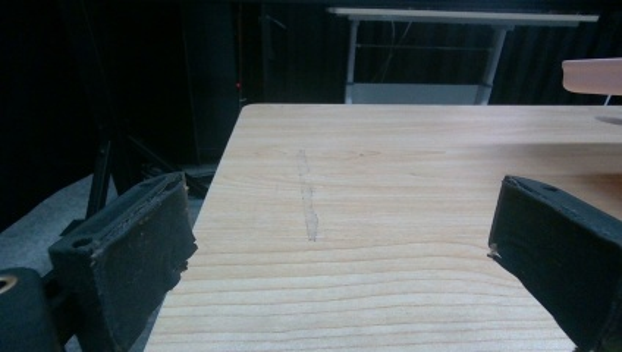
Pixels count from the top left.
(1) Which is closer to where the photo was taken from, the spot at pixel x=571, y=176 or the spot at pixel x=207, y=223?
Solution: the spot at pixel x=207, y=223
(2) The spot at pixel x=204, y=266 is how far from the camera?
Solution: ~19.1 cm
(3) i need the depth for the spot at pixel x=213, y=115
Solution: ~129.7 cm
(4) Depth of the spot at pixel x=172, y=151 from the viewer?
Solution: ~132.4 cm
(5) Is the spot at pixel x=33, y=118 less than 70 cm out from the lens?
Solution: no
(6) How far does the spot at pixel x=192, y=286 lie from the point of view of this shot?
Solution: ~17.6 cm
